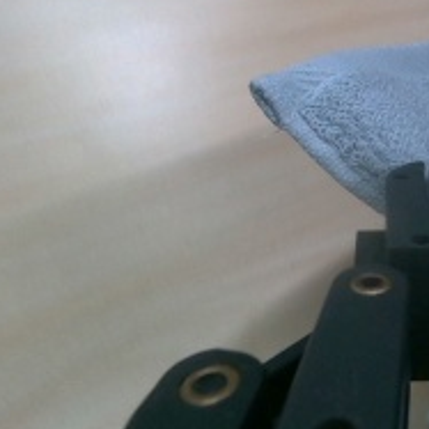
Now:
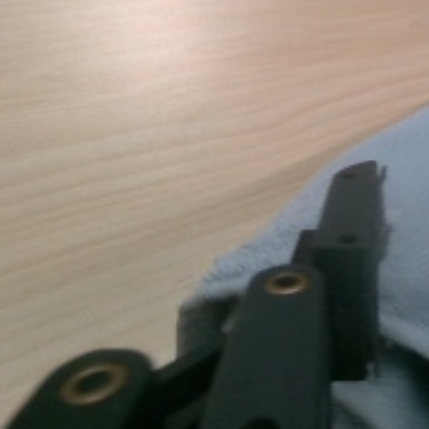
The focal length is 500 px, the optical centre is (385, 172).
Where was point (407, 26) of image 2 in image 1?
[339, 20]
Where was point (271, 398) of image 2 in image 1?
on the gripper
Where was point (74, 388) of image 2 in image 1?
on the gripper
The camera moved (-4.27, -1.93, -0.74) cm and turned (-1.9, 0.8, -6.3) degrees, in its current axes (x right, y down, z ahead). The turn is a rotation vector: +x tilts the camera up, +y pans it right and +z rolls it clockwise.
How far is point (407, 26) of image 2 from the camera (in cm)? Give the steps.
In image 1: (339, 20)
Lens distortion: small
With the camera's turn undone = (339, 20) rotated by (1.9, -0.8, 6.3) degrees = (350, -3)
Parallax in x = 350 - 407 = -57 px
Pixels from centre = 350 - 385 = -35 px
Depth = (focal length × move right - pixels from centre × move ahead) / parallax = (500 × (-4.27) - (-35) × (-0.74)) / (-57) = (-2135 - 25.9) / (-57) = -2160.9 / (-57) = 37.9 cm
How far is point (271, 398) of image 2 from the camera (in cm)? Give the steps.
In image 1: it moves with the camera, so can't triangulate
Depth by eye ≈ 5.1 cm
